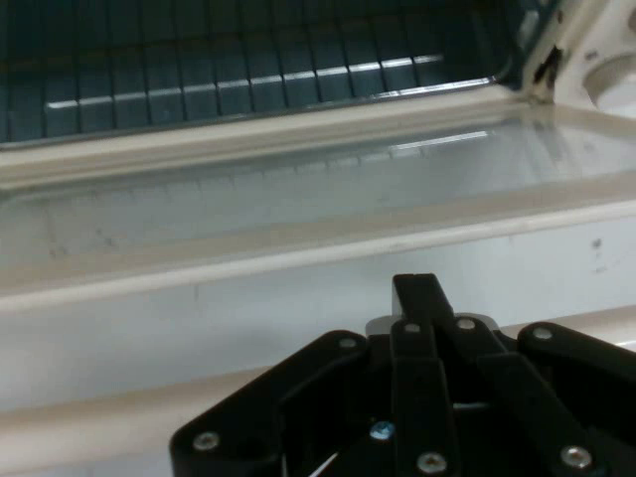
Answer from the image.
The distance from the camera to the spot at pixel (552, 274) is 417 mm.
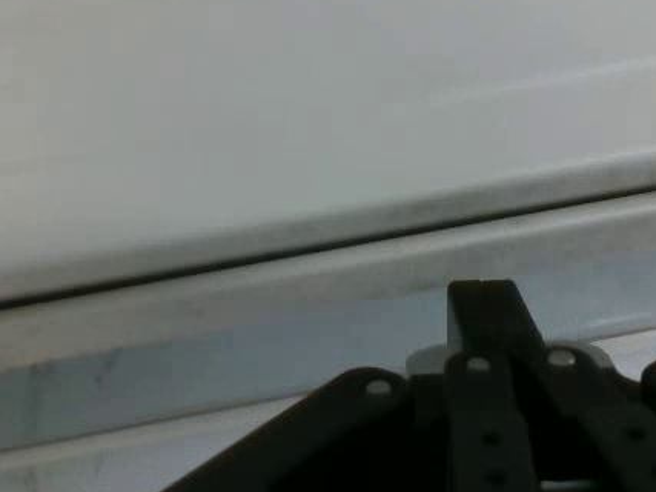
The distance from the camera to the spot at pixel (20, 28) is 178 mm.
